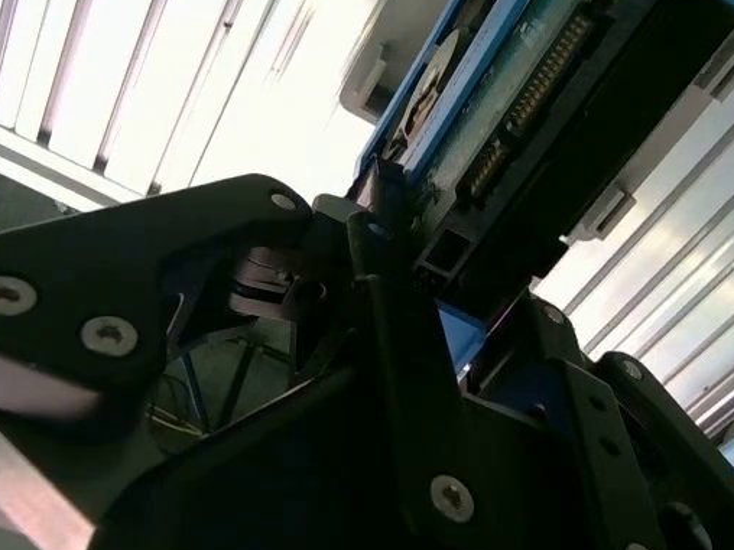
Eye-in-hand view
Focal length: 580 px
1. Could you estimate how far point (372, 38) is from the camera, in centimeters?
Roughly 35 centimeters from the viewpoint.
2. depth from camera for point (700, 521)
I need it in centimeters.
I'd say 9 centimeters.
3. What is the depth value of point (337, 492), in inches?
About 3 inches.
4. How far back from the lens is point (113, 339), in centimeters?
About 7 centimeters.
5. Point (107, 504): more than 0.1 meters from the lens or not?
no
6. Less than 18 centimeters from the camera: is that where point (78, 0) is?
no
